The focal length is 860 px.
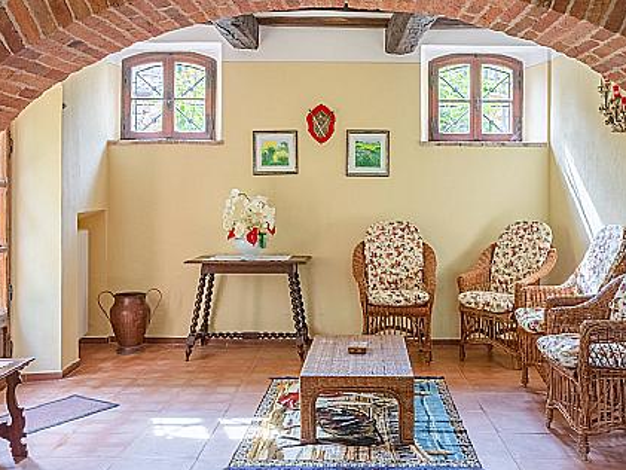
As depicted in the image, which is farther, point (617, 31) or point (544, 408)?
point (544, 408)

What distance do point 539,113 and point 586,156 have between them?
4.02ft

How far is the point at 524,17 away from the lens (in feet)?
10.5

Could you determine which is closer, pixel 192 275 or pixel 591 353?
pixel 591 353

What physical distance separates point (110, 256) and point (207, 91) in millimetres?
1747

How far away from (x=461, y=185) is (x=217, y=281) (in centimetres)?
238

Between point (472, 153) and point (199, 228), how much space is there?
2565 millimetres

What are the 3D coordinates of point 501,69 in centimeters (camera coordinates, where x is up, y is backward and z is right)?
(154, -792, 176)

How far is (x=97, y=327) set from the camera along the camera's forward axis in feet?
25.9

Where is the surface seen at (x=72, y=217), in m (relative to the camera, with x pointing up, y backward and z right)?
(0.13, -6.66, -1.84)

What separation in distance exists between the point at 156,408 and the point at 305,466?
1582 mm

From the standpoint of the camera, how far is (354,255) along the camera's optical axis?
739cm

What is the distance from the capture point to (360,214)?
307 inches

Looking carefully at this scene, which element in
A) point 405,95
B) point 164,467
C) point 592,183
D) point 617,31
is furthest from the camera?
point 405,95

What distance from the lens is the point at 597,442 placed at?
479 cm

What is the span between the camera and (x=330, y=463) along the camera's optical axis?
440 centimetres

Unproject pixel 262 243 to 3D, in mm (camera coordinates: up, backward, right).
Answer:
(-69, -7502, -438)

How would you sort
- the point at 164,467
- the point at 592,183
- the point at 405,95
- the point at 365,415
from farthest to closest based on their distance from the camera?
the point at 405,95, the point at 592,183, the point at 365,415, the point at 164,467

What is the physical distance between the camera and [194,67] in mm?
7926

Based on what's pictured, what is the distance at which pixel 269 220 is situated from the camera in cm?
743

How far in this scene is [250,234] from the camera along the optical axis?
24.3 feet

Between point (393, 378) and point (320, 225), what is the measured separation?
3422mm
